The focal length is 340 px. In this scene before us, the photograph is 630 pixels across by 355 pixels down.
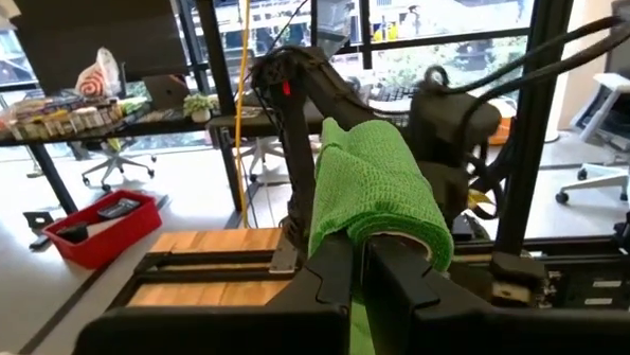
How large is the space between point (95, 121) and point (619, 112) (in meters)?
2.884

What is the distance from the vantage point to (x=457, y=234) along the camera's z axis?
2.303ft

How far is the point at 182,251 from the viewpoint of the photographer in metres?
0.803

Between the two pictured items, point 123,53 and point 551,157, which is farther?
point 123,53

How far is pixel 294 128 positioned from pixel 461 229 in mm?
419

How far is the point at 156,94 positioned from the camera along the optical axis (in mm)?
2240

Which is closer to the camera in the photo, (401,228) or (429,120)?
(401,228)

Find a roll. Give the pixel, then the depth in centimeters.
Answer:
(379, 193), 10.2 centimeters

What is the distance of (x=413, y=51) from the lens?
120.87 inches

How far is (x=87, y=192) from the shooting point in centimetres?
309.9

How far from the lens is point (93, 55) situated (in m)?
3.120

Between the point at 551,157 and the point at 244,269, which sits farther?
the point at 551,157

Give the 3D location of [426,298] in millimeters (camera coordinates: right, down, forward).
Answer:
(20, 22, 62)

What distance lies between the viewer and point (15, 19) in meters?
3.062

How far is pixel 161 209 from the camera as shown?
2796mm

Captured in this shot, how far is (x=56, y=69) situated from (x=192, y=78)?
127.3 cm

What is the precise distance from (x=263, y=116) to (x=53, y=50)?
316.6cm

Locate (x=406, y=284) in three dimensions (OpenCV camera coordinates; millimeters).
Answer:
(18, 21, 67)
